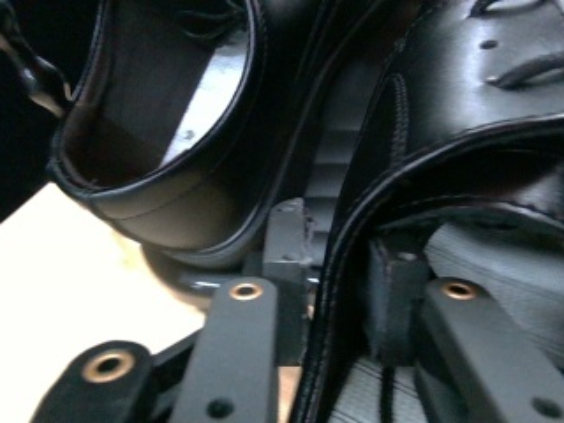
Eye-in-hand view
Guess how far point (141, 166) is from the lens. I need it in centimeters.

18.3

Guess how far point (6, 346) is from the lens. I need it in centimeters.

32.1

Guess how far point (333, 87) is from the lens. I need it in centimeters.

20.4

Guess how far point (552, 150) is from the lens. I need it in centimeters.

7.6

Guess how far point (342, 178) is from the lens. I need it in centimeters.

20.3

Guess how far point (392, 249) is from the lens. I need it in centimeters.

7.9

